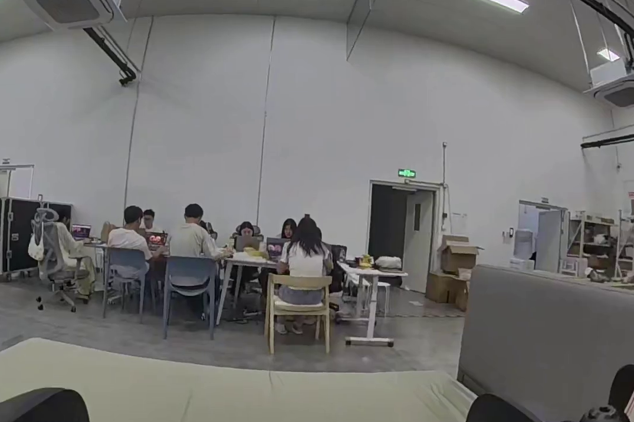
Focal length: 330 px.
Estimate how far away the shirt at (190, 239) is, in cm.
330.8
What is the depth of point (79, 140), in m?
5.930
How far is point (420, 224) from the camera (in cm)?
673.9
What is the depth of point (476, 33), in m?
5.591
